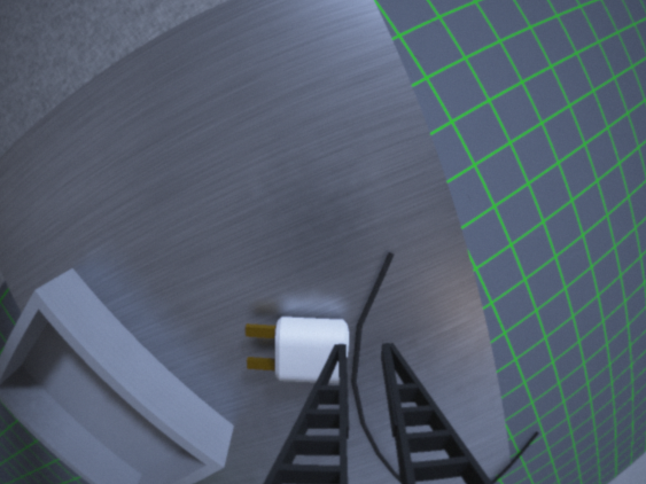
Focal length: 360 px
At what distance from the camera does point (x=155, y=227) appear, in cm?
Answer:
18.8 cm
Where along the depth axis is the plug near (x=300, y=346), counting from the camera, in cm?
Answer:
18.1 cm
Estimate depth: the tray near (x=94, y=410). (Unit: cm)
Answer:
21.6 cm
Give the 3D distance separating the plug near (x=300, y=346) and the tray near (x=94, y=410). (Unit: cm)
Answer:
18.6 cm
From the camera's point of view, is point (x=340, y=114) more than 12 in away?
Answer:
no
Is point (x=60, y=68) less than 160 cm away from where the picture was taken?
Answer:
yes
